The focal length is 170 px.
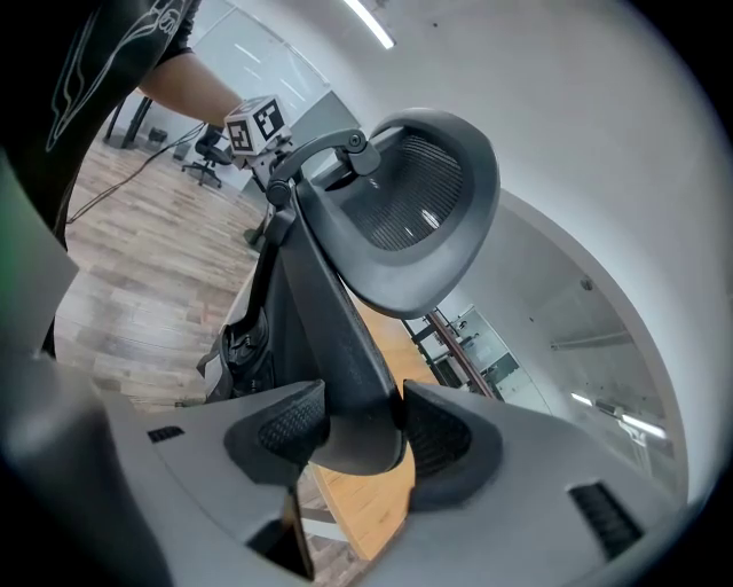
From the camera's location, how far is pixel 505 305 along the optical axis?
4553mm

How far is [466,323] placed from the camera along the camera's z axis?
6421mm

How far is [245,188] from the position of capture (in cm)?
240.5
